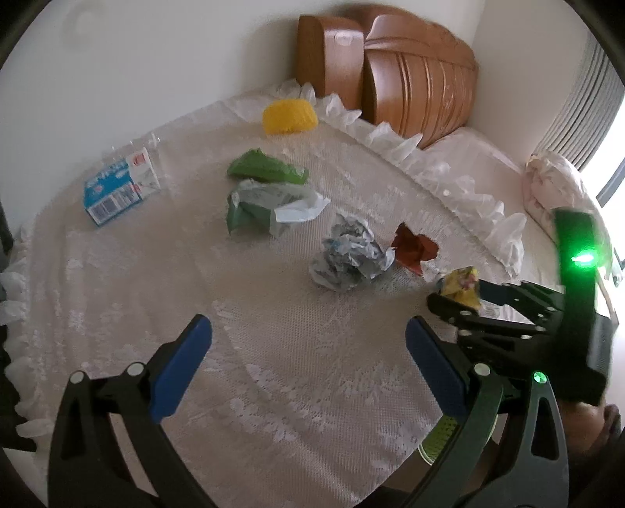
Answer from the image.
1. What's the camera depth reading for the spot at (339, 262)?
18.9 cm
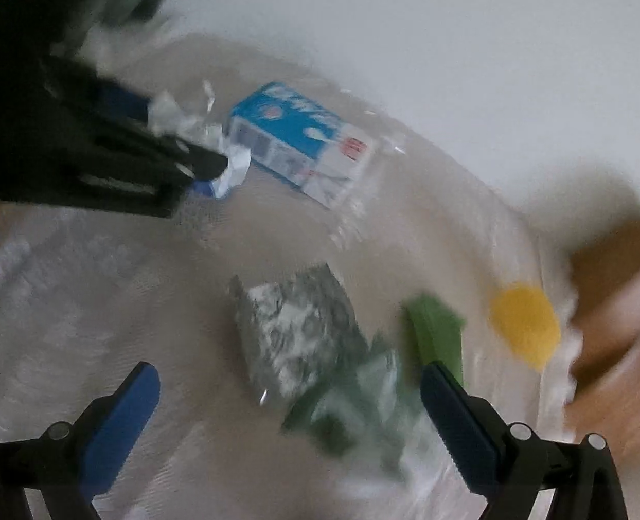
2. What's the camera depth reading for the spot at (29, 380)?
11.2 cm
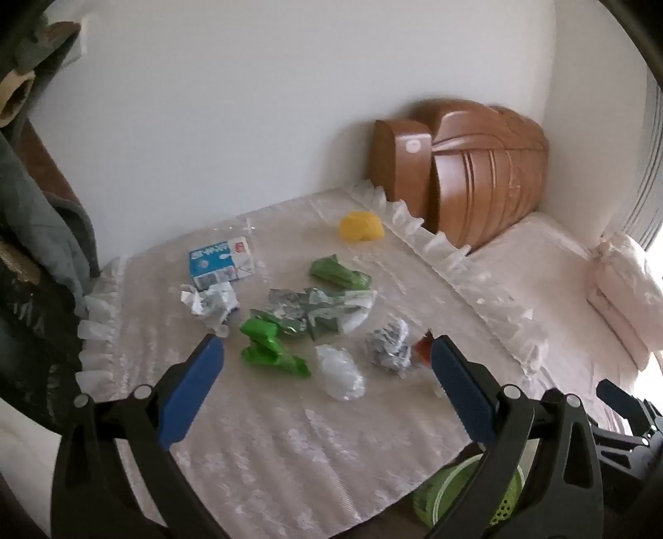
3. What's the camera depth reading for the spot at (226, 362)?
30.8 cm
